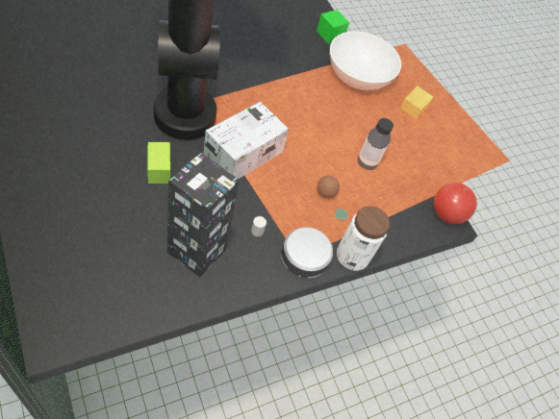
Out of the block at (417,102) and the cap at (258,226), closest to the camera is the cap.
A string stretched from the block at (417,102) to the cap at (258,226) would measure 48.4 cm.
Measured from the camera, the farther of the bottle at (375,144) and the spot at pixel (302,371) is the spot at pixel (302,371).
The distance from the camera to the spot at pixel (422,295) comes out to 185.0 cm.
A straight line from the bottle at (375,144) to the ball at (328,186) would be 12.4 cm long.
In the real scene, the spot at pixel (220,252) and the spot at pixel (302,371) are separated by 82.9 cm, point to point.
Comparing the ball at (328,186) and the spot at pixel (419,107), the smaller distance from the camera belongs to the ball at (328,186).
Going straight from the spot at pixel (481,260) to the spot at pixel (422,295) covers 28.8 cm.
